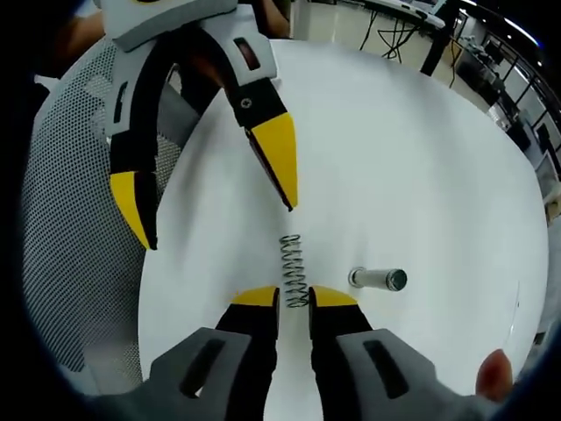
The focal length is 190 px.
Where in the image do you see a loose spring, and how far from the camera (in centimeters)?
[294,264], 13.0 centimeters

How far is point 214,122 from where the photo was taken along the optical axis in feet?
0.597

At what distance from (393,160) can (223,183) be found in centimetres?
16.5

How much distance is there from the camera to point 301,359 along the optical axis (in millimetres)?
106

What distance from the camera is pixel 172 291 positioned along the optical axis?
4.82 inches

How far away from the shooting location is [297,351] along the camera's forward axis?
0.109 m

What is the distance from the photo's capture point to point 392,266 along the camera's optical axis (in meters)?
0.130

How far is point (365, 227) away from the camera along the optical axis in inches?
5.55

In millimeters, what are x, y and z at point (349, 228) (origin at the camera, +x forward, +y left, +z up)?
(141, -49, -16)

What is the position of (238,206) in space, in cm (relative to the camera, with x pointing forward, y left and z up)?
(14.7, 3.9, 0.2)

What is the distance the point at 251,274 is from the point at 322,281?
0.172 ft

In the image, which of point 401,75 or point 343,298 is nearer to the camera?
point 343,298

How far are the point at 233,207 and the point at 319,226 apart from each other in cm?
7.0

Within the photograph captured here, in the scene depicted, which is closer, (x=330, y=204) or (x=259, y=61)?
(x=259, y=61)

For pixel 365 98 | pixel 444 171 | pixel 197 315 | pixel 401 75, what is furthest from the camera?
pixel 401 75

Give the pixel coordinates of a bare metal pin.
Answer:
[377,279]

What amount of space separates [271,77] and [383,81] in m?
0.259

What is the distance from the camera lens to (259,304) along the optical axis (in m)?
0.085

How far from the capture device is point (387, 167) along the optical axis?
16.1 centimetres
